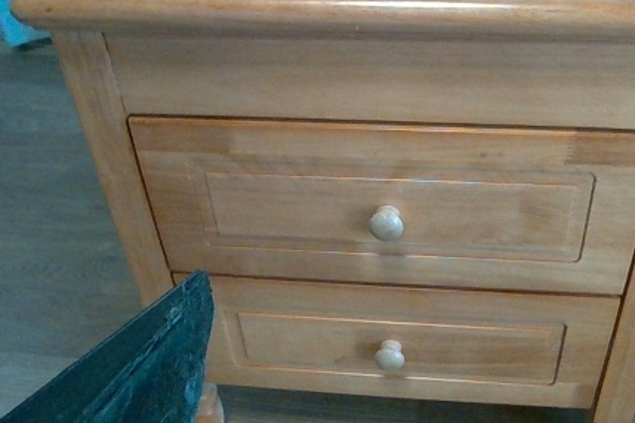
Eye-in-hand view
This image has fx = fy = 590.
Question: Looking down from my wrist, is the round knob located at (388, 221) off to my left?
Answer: Yes

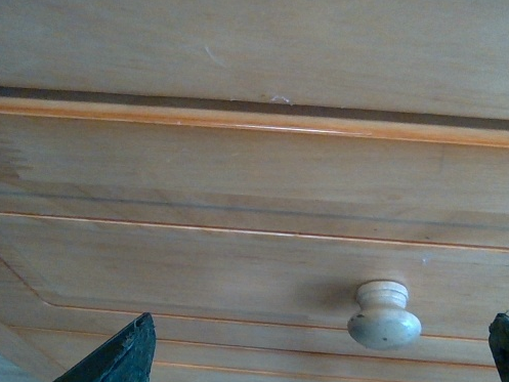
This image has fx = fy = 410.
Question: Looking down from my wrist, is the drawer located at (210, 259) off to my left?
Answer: Yes

